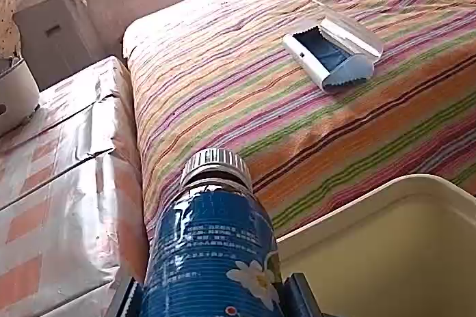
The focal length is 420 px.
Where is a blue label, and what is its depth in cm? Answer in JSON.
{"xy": [214, 274], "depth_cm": 10.7}
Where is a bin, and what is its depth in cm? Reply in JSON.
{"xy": [457, 283], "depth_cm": 22.3}
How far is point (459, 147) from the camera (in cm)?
33.7
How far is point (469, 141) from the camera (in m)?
0.338
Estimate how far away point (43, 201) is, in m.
0.449
